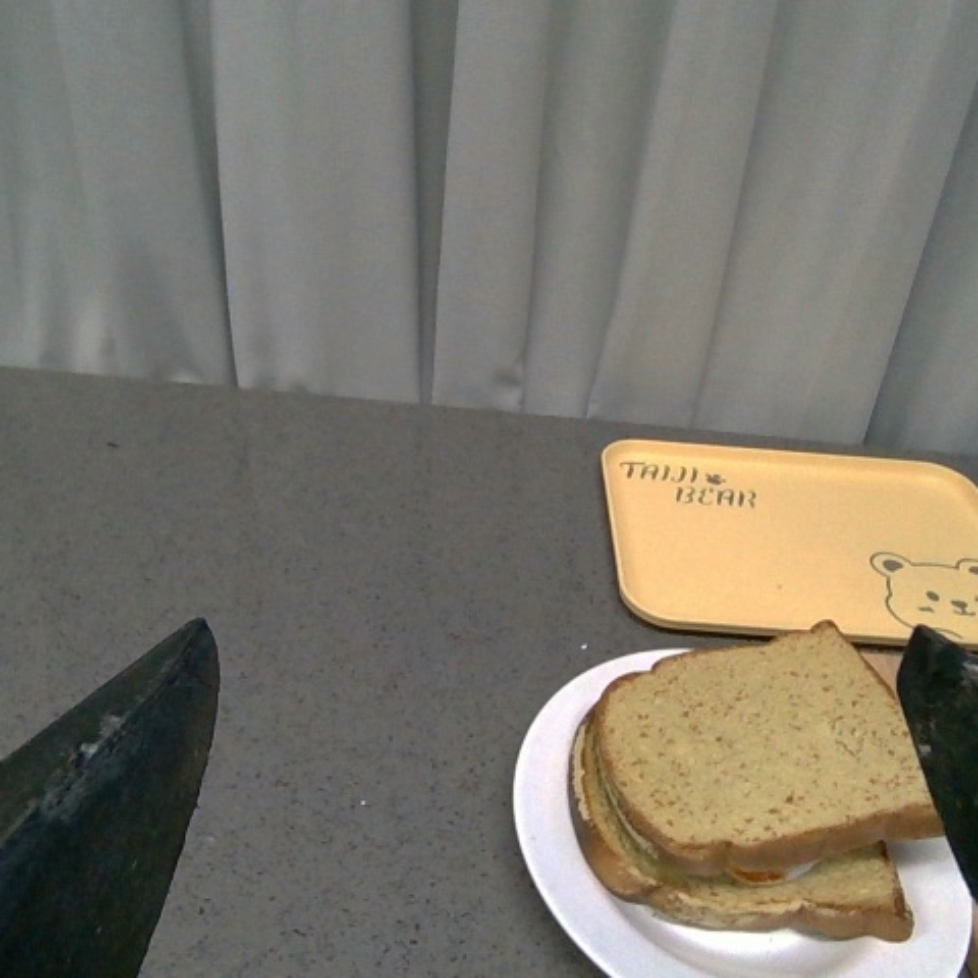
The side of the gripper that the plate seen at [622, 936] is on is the right.
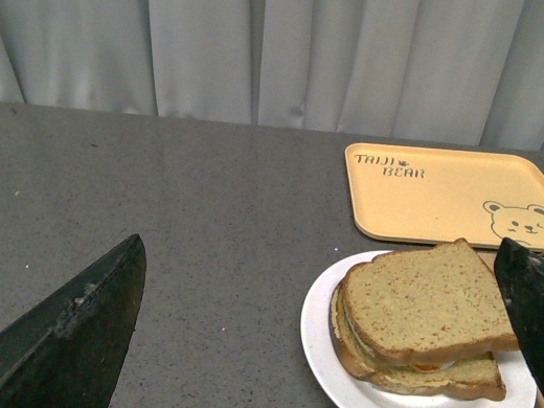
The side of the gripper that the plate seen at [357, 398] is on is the right.
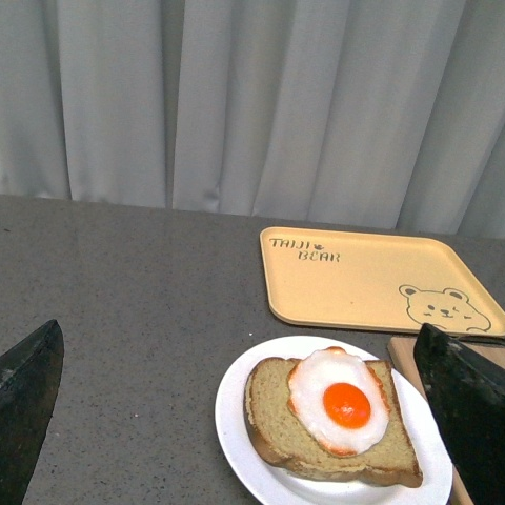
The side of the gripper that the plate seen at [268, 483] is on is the right.
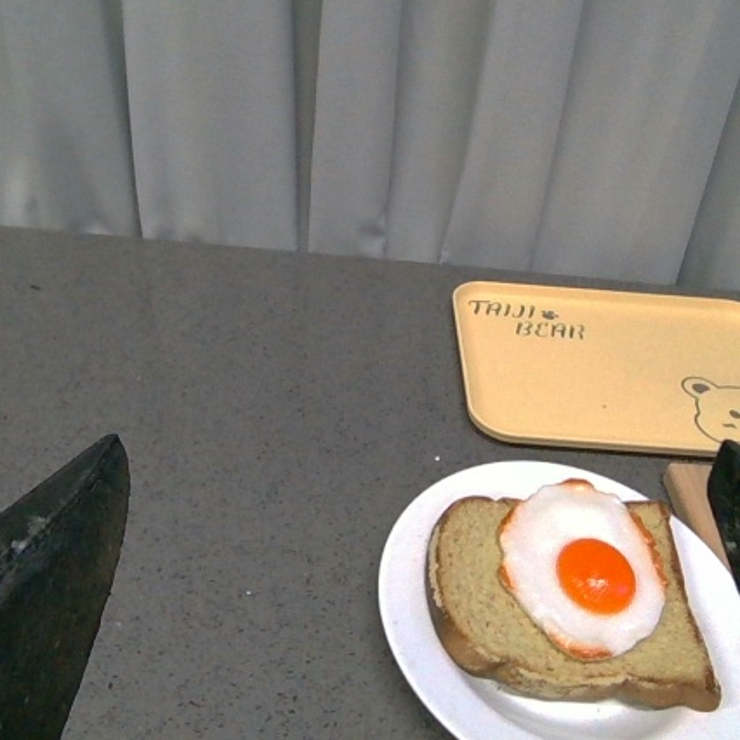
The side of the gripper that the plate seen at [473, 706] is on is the right.
